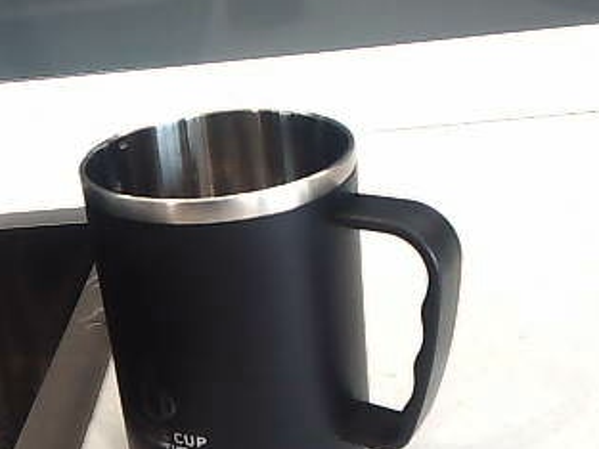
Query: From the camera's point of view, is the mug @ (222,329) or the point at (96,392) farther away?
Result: The point at (96,392).
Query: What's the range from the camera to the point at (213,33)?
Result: 60.5 centimeters.
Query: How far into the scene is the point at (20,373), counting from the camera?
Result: 51.1 centimeters.
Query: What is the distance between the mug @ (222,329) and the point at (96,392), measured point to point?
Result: 12.0 centimeters.
